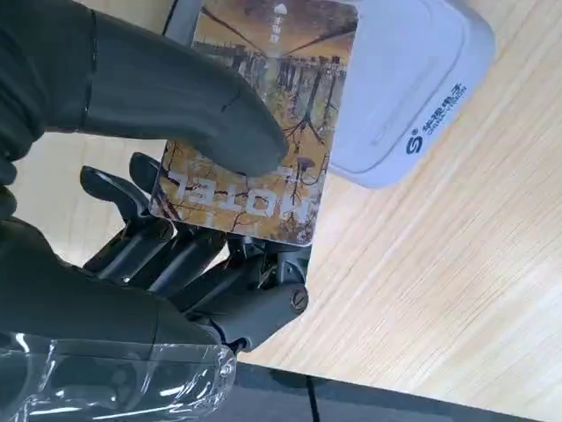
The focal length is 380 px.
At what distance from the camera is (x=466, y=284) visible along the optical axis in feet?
0.909

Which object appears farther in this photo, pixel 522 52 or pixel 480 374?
pixel 480 374

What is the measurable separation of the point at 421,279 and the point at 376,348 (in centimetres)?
7.7

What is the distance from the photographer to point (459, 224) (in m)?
0.244

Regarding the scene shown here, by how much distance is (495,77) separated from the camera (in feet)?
0.635

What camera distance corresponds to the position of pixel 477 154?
0.217m

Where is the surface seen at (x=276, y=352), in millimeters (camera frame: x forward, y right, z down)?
(293, -4, 110)

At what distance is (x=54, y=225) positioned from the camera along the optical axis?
8.53 inches

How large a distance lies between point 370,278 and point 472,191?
0.282ft

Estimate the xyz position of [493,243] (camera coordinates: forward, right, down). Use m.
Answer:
(0.258, 0.145, 0.022)

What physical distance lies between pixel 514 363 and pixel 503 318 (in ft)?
0.229

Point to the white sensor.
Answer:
(409, 83)

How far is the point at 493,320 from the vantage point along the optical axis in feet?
0.997

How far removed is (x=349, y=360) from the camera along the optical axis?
31.1 cm

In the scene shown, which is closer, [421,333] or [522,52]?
[522,52]

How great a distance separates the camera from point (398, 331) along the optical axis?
0.975 feet

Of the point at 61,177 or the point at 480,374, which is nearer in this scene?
the point at 61,177

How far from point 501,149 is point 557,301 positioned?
166mm
